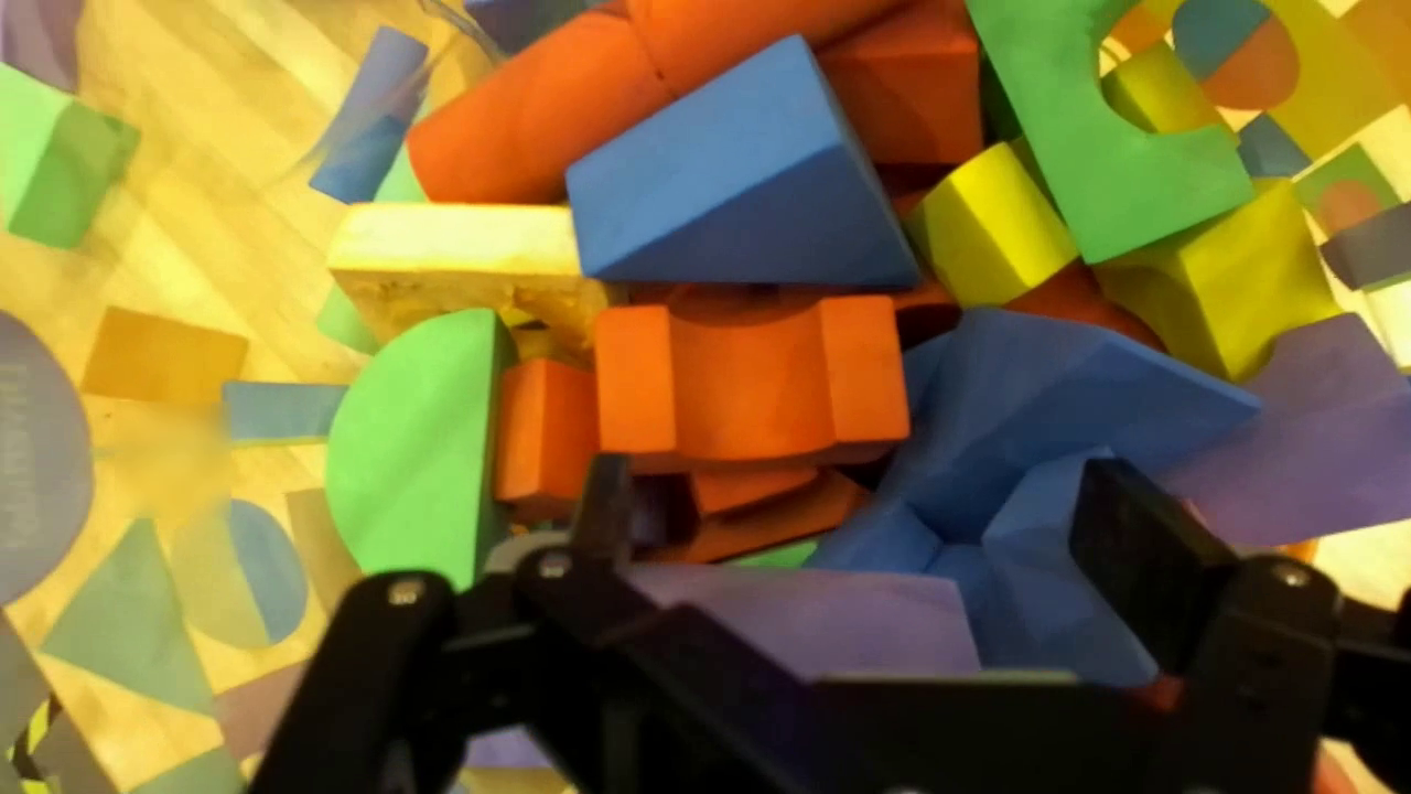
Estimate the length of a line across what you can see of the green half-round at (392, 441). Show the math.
True span ≈ 4.3 cm
Edges: (329, 435), (492, 451)
Span in the image = sqrt((492 - 329)^2 + (451 - 435)^2) = 164 px
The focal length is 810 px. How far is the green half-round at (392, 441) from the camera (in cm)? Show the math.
Depth = focal length * true span / span in the image = 810 * 4.3 / 164 = 21.2 cm
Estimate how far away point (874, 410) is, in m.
0.198
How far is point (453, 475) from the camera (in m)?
0.209
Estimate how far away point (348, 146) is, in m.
0.355
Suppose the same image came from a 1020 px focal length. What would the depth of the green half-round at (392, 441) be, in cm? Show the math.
Depth = focal length * true span / span in the image = 1020 * 4.3 / 164 = 26.7 cm
